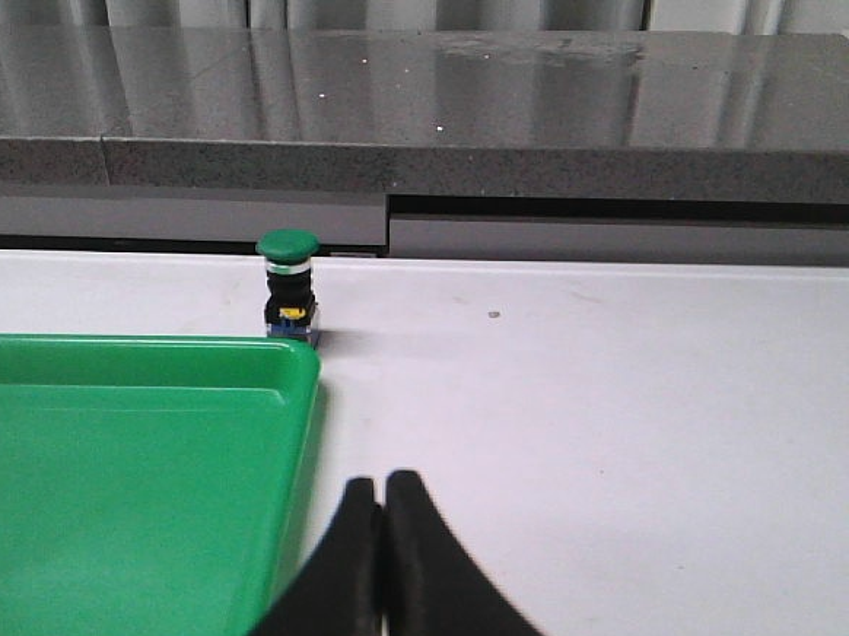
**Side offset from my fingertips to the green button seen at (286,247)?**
0.058 m left

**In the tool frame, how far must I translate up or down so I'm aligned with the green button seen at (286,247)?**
0.032 m down

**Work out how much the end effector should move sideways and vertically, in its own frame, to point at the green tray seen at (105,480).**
0.143 m left, 0.129 m down

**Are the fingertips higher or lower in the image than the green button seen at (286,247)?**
lower

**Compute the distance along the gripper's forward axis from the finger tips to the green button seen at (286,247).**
0.328 m

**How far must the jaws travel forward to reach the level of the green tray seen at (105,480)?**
0.224 m

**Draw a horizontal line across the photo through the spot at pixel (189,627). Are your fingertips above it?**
yes

